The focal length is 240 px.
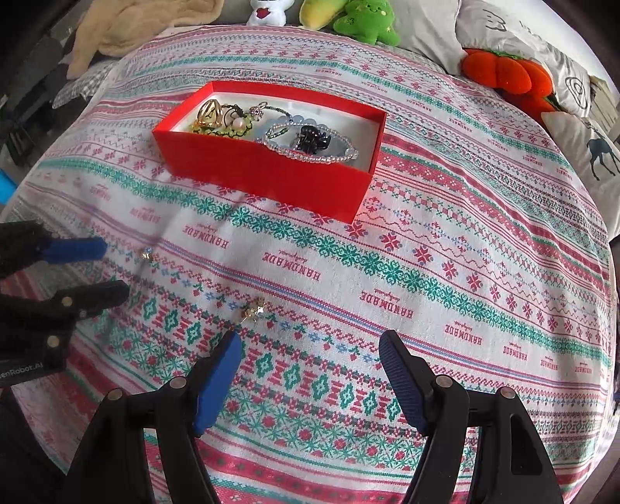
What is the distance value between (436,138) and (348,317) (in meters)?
0.260

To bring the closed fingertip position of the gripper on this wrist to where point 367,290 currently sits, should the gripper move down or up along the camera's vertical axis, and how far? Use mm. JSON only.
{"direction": "up", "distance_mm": 23}

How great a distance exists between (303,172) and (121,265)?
0.529 ft

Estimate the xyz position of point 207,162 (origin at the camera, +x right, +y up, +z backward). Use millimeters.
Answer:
(-82, 88, -164)

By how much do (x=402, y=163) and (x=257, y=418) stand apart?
0.253 metres

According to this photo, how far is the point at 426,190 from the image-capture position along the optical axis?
0.667 ft

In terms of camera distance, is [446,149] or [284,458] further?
[446,149]

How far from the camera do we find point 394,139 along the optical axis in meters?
0.218

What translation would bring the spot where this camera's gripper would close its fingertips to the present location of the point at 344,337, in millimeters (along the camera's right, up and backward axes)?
(21, -6, -21)

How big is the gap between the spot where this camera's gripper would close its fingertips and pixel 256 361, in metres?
0.039

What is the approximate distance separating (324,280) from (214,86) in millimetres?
226

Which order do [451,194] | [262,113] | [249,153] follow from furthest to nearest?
[451,194], [262,113], [249,153]

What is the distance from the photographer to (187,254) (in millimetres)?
161

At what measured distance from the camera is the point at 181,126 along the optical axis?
0.161 m

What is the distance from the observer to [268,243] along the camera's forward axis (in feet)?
0.556

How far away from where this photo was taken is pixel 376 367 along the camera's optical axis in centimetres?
14.5

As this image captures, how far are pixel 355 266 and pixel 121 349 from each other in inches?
7.11

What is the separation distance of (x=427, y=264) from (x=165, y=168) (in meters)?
0.256

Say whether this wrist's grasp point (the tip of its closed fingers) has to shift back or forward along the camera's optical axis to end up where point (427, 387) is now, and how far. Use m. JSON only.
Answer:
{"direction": "back", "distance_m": 0.060}

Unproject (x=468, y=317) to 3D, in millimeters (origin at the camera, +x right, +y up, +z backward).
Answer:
(128, -37, -162)

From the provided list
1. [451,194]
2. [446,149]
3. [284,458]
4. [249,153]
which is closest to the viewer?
[284,458]

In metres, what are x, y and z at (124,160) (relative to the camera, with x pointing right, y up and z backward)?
(-0.205, 0.123, -0.181)

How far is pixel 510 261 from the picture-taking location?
188 millimetres

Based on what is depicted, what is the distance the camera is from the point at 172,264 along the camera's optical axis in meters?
0.155

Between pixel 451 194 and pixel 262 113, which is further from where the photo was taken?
pixel 451 194

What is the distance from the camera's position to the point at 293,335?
0.146 meters

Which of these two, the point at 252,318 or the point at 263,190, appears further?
the point at 263,190
